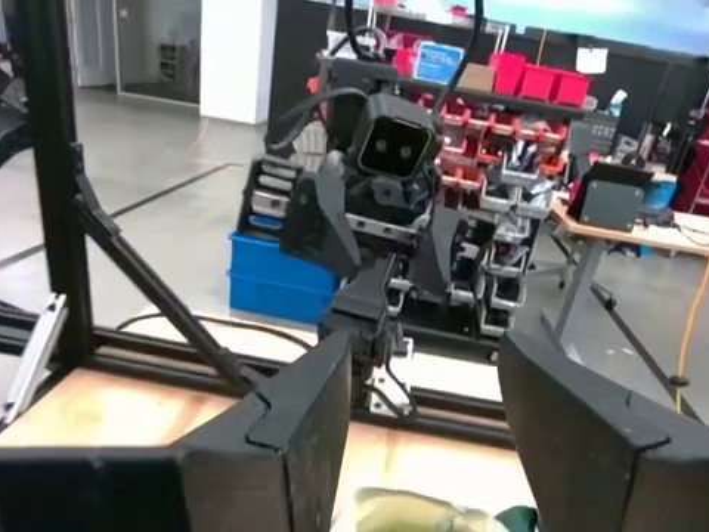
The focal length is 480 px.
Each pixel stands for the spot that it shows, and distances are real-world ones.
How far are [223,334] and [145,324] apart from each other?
0.116 metres

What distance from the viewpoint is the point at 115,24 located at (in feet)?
17.988

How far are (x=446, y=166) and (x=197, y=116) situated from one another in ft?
15.421

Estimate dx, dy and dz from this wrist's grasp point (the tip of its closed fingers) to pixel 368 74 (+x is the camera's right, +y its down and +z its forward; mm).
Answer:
(-4, -168, 261)

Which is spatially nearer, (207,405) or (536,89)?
(207,405)

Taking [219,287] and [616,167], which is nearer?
[616,167]

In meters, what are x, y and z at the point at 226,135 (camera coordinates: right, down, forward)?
(-1.503, -1.545, 5.695)

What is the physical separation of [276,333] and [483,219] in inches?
19.72

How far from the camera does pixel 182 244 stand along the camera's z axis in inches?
117.19

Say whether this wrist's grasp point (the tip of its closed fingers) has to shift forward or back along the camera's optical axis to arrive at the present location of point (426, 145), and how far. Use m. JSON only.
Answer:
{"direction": "forward", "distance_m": 0.225}

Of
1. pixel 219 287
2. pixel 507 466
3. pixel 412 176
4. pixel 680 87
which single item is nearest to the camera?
pixel 412 176

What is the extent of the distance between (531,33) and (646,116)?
134.9 cm

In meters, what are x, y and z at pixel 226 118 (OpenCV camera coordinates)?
(-1.532, -1.771, 5.804)

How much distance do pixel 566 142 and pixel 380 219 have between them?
196.7 centimetres

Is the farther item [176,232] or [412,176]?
[176,232]

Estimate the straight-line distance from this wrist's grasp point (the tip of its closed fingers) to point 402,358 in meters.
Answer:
0.630

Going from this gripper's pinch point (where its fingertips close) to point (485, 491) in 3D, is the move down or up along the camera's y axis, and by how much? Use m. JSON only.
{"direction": "down", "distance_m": 0.239}

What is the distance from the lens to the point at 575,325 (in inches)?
102.55

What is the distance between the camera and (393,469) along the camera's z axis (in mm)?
550

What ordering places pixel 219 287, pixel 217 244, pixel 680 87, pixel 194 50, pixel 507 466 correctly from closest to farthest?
pixel 507 466 → pixel 219 287 → pixel 217 244 → pixel 680 87 → pixel 194 50

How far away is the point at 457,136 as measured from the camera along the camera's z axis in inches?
82.48

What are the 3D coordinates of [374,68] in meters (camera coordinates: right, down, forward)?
(0.016, -0.153, 0.369)

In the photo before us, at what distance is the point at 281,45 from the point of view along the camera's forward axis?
448.7cm

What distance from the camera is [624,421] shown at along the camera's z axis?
0.205ft

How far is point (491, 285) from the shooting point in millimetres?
2213

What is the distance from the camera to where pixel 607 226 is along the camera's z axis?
2.007 m

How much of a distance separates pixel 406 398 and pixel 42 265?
8.569ft
